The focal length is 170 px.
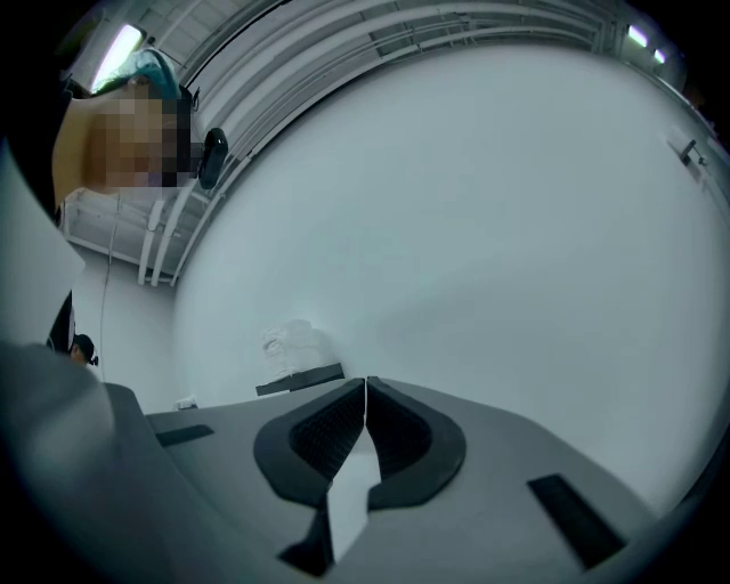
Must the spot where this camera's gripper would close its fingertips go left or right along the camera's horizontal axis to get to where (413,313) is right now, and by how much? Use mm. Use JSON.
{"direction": "right", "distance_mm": 88}

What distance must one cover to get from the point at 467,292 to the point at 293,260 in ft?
1.406

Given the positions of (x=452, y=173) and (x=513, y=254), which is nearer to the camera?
(x=513, y=254)

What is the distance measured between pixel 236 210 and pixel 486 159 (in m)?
1.209

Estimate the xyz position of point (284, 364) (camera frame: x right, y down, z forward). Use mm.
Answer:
(-138, 123, 264)

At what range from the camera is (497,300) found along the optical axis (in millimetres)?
233

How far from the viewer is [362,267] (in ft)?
1.162

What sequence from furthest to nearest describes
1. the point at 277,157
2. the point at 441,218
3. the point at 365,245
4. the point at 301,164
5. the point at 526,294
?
1. the point at 277,157
2. the point at 301,164
3. the point at 365,245
4. the point at 441,218
5. the point at 526,294

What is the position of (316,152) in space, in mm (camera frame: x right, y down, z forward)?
(-205, -576, 583)

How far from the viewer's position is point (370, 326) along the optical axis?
31.8 cm

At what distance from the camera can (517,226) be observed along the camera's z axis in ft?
0.773

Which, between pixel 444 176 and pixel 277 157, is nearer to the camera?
pixel 444 176

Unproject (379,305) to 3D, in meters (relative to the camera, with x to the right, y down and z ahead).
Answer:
(0.024, 0.025, 0.320)

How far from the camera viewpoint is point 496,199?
25.9 cm

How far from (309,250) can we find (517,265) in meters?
0.454

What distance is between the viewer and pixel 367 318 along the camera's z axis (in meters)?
0.323

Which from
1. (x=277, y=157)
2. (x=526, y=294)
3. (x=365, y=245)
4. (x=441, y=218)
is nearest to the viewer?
(x=526, y=294)

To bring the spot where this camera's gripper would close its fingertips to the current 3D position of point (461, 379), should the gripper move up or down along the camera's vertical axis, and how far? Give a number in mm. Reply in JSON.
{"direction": "down", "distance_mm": 84}

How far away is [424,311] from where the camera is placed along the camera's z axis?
0.281 m

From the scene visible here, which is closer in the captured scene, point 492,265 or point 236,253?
point 492,265

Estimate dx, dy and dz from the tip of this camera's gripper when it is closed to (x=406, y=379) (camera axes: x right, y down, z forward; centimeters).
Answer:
(7.5, 9.5, 16.2)

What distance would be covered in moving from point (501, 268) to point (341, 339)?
0.317m

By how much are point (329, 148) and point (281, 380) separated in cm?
76.1

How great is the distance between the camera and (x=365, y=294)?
33.6 cm

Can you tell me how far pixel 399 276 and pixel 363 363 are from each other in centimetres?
17.5

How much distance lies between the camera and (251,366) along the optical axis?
45.6cm

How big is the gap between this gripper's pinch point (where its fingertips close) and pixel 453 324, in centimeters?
21.0
